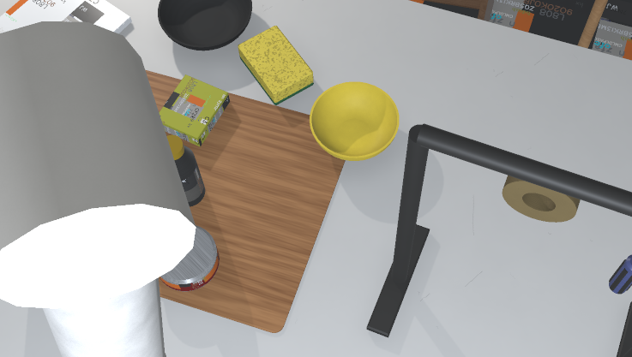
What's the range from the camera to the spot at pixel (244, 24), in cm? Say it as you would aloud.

one hundred twenty-seven centimetres

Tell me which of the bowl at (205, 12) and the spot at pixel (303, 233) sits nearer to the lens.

the spot at pixel (303, 233)

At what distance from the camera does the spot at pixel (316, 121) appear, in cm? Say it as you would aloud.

one hundred twenty-one centimetres

